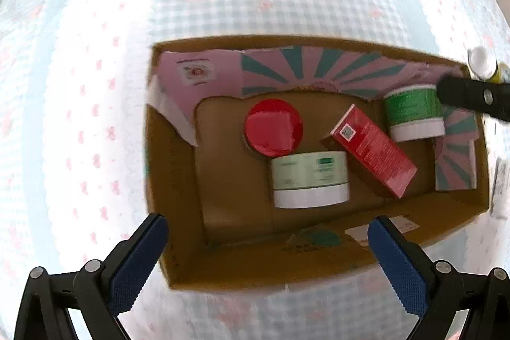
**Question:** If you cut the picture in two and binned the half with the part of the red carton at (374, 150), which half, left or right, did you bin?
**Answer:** right

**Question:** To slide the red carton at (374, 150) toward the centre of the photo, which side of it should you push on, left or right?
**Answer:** right

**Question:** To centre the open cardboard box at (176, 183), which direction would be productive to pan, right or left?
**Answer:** left

